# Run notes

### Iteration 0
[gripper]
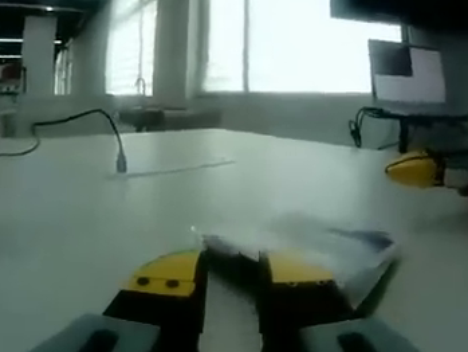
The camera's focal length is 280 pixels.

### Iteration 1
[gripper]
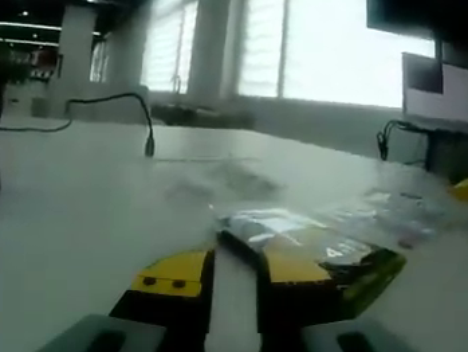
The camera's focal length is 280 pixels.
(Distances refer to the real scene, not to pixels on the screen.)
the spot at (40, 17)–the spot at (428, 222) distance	5.9 m
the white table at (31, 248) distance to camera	0.2 m
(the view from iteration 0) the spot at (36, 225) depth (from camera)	0.3 m
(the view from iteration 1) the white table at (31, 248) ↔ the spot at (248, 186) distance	0.3 m
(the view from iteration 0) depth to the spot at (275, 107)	1.8 m
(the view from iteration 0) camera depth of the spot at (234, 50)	2.0 m
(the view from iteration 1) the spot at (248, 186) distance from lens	0.4 m
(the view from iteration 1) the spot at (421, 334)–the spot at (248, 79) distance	2.3 m
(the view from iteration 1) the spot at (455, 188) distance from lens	0.3 m
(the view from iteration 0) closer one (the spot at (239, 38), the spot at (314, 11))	The spot at (314, 11)
